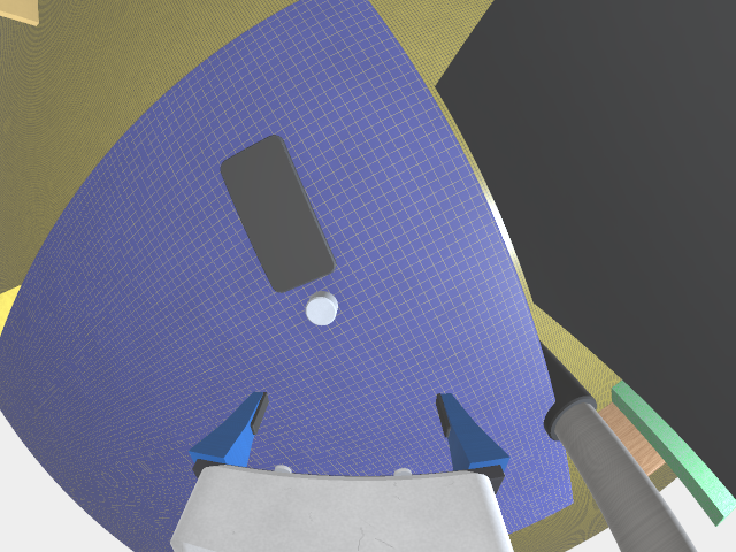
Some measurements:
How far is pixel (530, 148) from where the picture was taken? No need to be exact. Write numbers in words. six hundred eighty-six millimetres
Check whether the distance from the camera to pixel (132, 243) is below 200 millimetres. nope
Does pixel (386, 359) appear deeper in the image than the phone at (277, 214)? yep
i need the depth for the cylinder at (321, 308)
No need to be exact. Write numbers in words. three hundred eighteen millimetres
